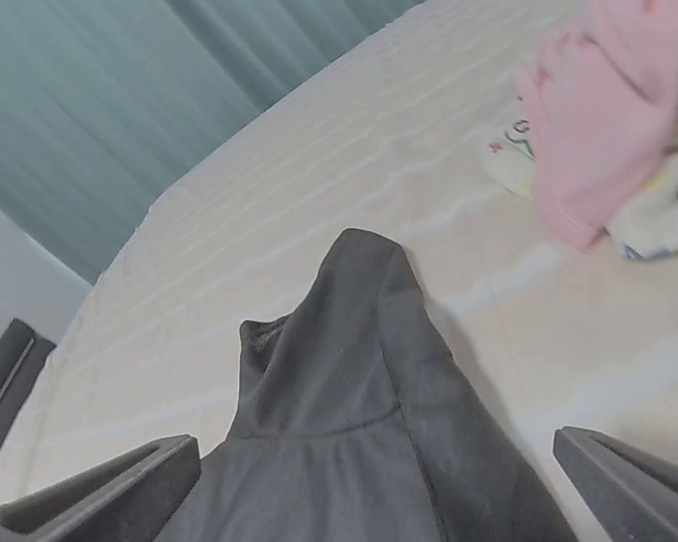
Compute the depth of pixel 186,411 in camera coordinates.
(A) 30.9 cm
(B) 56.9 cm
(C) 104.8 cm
(A)
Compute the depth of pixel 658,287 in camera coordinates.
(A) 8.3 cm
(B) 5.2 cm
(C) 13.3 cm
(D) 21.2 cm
(C)
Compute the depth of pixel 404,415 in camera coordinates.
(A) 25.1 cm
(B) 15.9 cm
(B)
